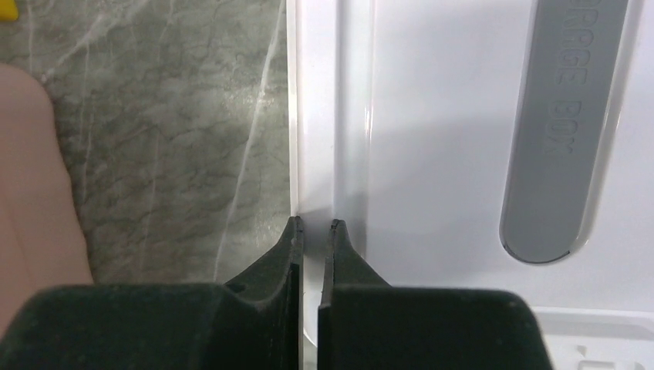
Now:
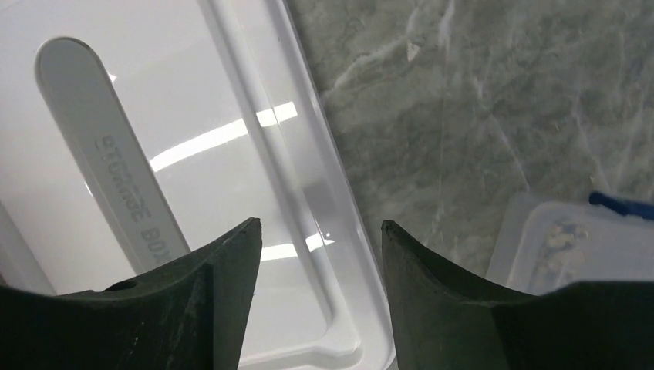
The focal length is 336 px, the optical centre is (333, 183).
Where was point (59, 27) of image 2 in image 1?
out of view
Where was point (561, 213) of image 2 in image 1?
out of view
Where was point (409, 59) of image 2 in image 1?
out of view
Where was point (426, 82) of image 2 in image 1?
out of view
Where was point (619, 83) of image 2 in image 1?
out of view
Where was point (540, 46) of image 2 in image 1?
out of view
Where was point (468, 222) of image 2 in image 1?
out of view
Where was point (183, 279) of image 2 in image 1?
on the gripper
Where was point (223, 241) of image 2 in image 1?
on the gripper
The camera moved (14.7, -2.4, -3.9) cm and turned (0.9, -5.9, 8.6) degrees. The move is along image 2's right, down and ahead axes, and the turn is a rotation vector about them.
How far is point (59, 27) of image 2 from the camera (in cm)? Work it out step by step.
In image 1: out of view, so can't triangulate
Depth by eye ≈ 15.8 cm
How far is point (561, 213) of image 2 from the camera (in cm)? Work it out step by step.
In image 1: out of view, so can't triangulate
Depth by eye ≈ 13.6 cm
